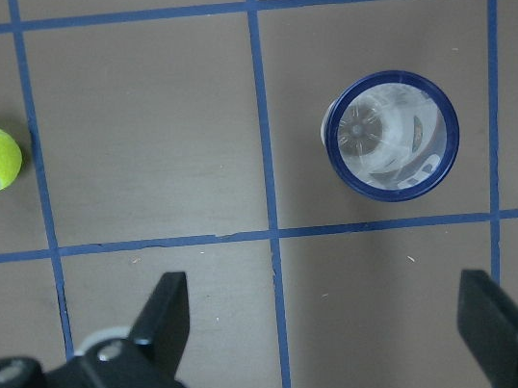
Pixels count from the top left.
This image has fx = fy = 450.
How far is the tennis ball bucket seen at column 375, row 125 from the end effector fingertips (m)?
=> 0.330 meters
